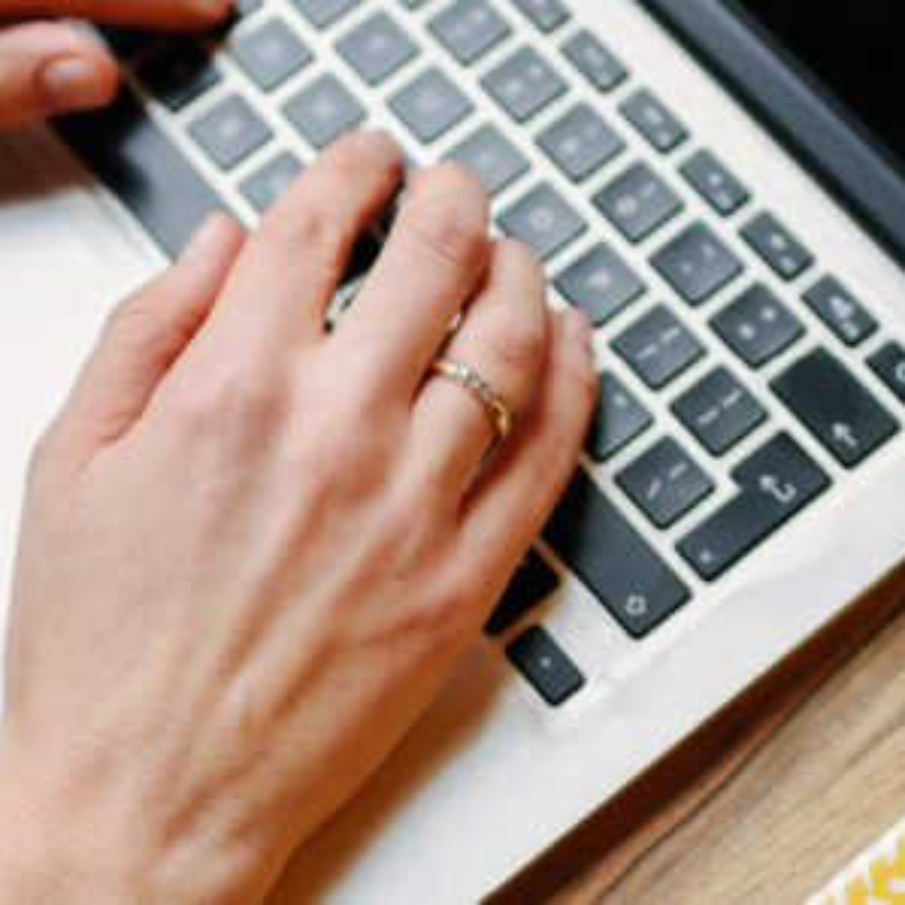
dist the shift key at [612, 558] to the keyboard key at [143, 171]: 15 cm.
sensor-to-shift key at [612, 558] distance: 42 cm.
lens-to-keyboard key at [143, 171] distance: 47 cm.
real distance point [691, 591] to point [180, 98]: 17 cm.
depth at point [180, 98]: 47 cm.
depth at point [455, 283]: 42 cm.
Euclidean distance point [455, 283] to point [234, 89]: 8 cm.
